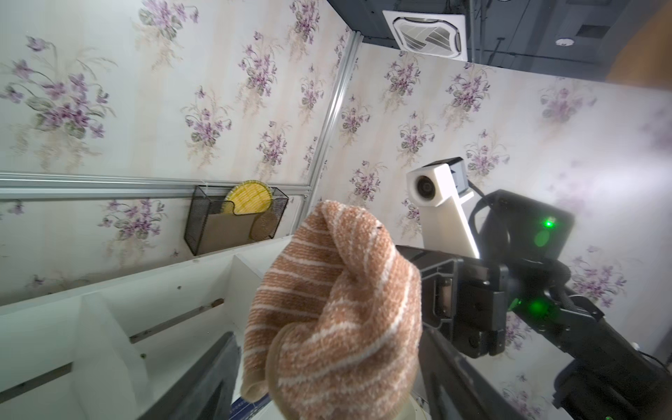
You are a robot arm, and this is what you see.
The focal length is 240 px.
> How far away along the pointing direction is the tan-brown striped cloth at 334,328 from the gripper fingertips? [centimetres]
0.9 centimetres.
